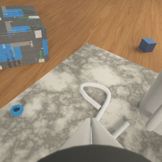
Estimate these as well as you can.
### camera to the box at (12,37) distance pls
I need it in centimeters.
21.9

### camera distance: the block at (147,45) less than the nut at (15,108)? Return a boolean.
False

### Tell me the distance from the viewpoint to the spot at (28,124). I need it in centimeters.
18.3

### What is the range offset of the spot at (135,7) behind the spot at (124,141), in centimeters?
37.9

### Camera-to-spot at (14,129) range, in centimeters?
17.8

